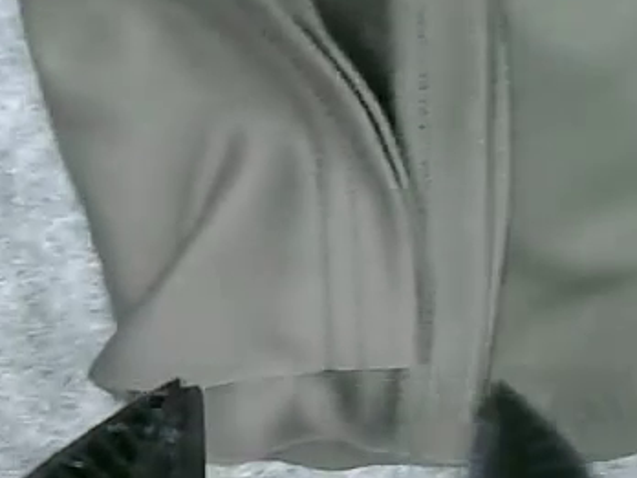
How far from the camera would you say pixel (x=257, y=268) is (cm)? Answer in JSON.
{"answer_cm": 17.4}
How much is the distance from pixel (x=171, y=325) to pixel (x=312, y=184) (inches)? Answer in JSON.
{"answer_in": 1.7}
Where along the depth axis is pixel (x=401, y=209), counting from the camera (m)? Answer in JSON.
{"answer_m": 0.167}
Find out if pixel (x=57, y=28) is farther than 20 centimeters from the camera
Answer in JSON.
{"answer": false}
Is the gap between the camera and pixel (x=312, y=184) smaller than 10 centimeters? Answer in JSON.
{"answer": false}
